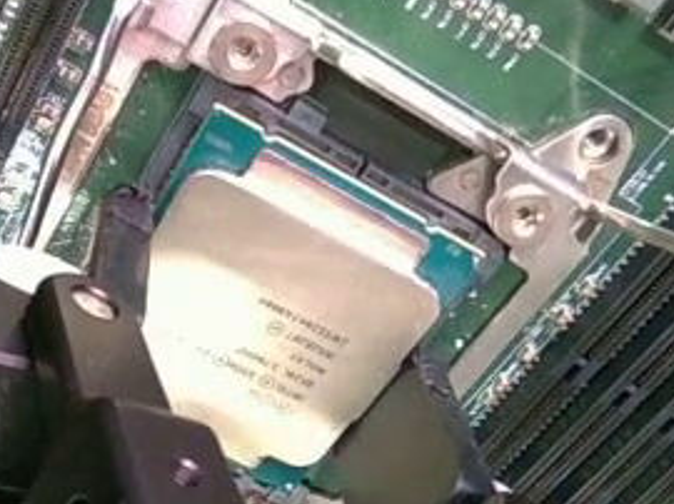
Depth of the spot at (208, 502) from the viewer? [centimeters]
8.2 cm
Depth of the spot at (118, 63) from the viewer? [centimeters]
13.5 cm
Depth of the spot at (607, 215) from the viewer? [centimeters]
14.5 cm
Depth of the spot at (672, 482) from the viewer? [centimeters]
17.8 cm
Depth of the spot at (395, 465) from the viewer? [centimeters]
14.4 cm
